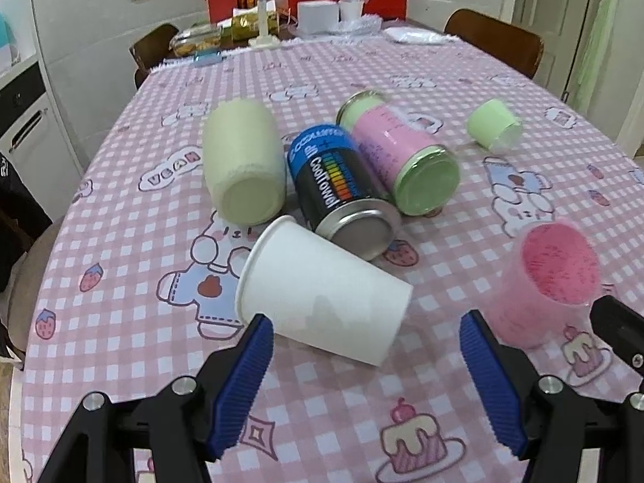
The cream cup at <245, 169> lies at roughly 23.7 centimetres from the camera.
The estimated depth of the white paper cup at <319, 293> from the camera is 17.2 centimetres.
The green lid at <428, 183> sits 27.4 centimetres from the camera.
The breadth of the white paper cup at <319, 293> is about 6.0 centimetres.
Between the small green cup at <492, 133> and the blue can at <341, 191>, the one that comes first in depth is the blue can.
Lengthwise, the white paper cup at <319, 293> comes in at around 8.9 centimetres.
